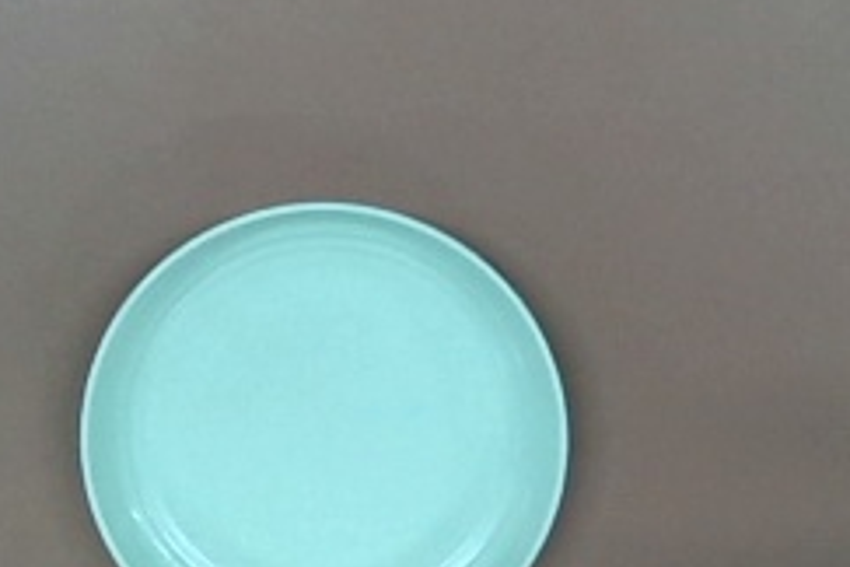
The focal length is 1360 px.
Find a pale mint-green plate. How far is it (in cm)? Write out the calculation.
Pixel: (323, 418)
Endpoints: (82, 439), (564, 439)
Apparent span = 564 - 82 = 482 px
Physical span ~ 19.7 cm
Distance = focal length * physical span / apparent span = 1360 * 19.7 / 482 = 55.6 cm
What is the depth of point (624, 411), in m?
0.58
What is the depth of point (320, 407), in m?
0.57
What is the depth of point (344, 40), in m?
0.55
